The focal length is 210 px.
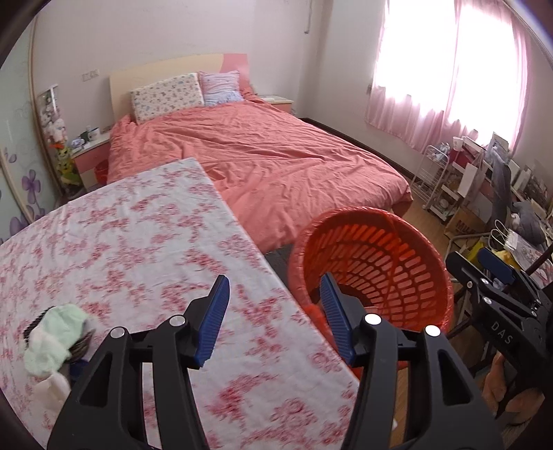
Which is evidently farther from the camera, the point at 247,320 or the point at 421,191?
the point at 421,191

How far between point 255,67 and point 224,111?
102.6 centimetres

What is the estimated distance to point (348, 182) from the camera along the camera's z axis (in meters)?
0.89

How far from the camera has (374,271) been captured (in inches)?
17.07

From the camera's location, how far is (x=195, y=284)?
0.750 feet

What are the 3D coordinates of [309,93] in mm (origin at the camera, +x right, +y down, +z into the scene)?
(515, -1965, 2708)

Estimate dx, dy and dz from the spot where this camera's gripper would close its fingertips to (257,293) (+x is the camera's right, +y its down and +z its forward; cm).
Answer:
(-2.0, 4.1, 9.9)

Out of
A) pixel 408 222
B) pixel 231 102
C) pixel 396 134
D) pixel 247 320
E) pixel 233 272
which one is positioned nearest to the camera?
pixel 247 320

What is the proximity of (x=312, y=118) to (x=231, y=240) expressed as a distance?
10.294ft

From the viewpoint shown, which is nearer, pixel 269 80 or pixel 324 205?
pixel 324 205

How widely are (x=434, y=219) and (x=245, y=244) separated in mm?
2004

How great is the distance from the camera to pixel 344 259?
1.440 feet

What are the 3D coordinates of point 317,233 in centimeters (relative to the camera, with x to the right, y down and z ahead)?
(6.6, 1.1, 33.3)

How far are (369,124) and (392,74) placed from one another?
0.71 m

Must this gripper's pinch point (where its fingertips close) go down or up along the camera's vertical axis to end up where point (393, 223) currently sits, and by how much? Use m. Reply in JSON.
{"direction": "up", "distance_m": 0.040}

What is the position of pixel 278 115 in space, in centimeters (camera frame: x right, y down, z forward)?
(2.7, -92.0, 161.3)

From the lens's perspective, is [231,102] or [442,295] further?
[231,102]

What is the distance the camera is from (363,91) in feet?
6.82

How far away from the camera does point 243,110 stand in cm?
163.6

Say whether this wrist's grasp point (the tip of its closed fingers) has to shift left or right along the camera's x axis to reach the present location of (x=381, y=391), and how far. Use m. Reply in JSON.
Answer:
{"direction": "right", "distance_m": 0.030}

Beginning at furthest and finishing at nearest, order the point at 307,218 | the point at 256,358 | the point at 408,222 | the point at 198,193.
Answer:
the point at 408,222 > the point at 307,218 > the point at 198,193 > the point at 256,358

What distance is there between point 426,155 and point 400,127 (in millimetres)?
528

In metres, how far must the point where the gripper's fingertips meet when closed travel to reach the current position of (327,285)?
0.04

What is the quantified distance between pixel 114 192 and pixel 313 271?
0.44m

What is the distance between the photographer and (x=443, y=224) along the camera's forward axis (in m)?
1.54

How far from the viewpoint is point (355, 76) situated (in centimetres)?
205.5

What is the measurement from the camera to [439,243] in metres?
1.35
